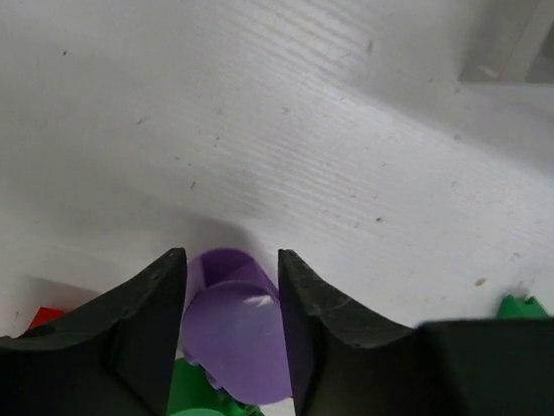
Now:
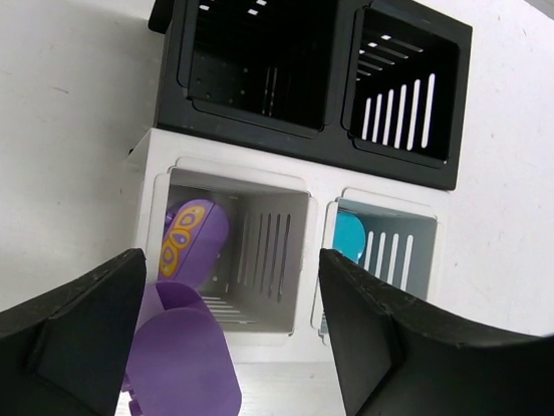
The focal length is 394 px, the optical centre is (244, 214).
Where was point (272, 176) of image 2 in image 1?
out of view
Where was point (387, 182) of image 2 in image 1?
out of view
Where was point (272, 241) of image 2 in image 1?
out of view
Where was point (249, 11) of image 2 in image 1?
out of view
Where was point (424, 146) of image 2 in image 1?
out of view
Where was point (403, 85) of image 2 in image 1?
out of view
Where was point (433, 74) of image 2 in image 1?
out of view
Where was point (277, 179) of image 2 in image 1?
out of view
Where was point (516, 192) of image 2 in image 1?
out of view
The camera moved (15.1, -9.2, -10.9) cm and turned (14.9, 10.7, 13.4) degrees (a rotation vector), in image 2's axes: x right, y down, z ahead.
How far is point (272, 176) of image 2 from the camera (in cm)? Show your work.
Match in image 1: out of view, so can't triangulate
Depth ≈ 19.9 cm
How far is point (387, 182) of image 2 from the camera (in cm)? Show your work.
Match in image 1: out of view, so can't triangulate
Depth ≈ 22.7 cm
